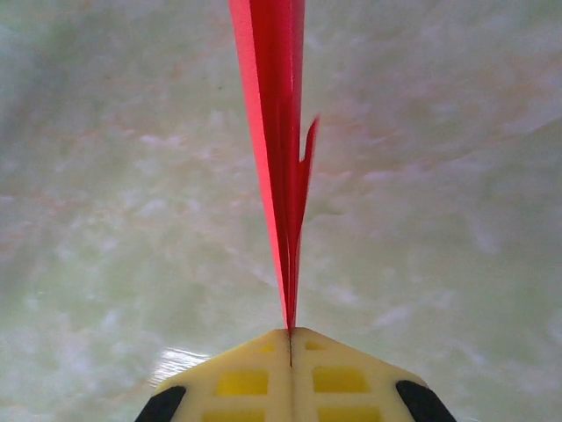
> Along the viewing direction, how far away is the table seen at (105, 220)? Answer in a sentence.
Relative to the camera, the table seen at (105, 220) sits at a depth of 27cm.
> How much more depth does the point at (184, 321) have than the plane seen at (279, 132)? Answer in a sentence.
The offset in depth of the point at (184, 321) relative to the plane seen at (279, 132) is 15cm.
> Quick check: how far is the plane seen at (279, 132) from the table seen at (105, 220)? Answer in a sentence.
The estimated distance from the table seen at (105, 220) to the plane seen at (279, 132) is 23cm.
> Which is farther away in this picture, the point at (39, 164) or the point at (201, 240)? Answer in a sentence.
As for the point at (39, 164) and the point at (201, 240), the farther away is the point at (39, 164).
